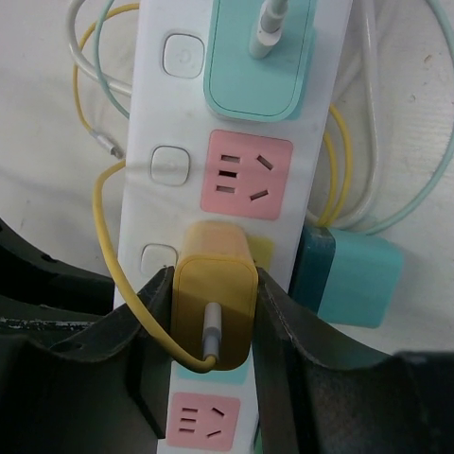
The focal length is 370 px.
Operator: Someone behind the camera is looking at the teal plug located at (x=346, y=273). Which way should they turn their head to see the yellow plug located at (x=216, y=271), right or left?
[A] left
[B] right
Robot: [A] left
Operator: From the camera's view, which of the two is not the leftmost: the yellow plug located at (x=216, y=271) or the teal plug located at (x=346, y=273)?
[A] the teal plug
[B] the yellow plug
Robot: [A] the teal plug
